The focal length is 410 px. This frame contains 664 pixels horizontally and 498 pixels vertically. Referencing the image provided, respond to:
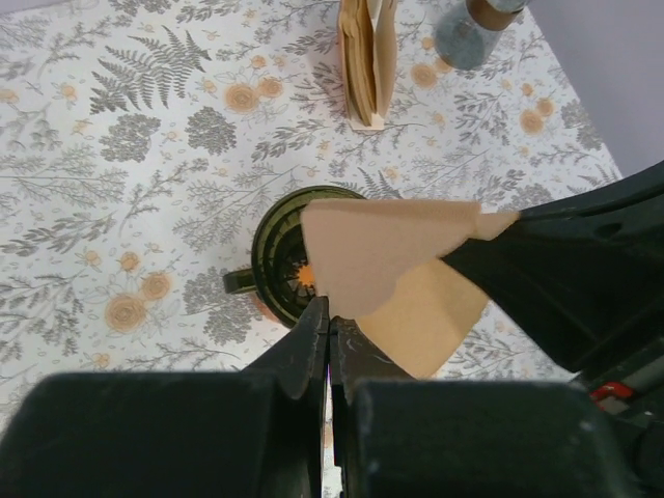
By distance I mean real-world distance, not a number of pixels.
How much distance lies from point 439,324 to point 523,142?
1.659 feet

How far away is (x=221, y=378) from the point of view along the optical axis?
0.034m

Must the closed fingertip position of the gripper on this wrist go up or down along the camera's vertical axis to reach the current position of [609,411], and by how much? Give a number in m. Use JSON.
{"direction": "down", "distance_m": 0.039}

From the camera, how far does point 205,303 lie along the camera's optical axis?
44.9 centimetres

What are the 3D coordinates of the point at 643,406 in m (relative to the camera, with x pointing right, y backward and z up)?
(0.106, -0.137, -0.052)

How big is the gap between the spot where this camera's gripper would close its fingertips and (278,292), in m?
0.142

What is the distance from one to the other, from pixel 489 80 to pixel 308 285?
0.459 metres

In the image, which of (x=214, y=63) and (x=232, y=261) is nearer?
(x=232, y=261)

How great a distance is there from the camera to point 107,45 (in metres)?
0.475

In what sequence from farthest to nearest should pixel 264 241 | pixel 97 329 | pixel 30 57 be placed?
pixel 30 57 > pixel 97 329 > pixel 264 241

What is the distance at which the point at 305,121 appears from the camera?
20.43 inches

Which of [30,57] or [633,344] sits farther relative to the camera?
[30,57]

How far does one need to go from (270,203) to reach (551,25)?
0.559 m

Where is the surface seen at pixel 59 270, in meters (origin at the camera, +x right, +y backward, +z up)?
(-0.287, -0.420, -0.018)

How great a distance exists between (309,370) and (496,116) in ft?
2.013

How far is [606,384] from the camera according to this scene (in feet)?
0.471

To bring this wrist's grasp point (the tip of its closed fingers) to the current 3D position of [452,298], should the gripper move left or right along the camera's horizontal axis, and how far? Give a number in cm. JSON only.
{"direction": "right", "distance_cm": 5.9}

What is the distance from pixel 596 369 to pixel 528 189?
0.496 metres

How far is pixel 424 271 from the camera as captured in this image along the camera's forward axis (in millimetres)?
188

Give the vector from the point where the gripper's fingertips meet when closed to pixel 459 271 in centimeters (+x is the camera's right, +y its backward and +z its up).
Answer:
(6.1, -4.1, 1.1)

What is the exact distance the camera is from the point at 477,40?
54.7cm

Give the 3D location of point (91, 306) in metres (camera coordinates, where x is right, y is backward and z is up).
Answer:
(-0.253, -0.421, -0.056)

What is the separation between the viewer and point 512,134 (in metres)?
0.597

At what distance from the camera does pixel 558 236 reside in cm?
14.4

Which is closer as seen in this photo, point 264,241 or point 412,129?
point 264,241

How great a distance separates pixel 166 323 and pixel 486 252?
0.368 meters

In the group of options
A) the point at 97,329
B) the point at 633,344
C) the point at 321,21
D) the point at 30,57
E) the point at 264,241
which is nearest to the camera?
the point at 633,344
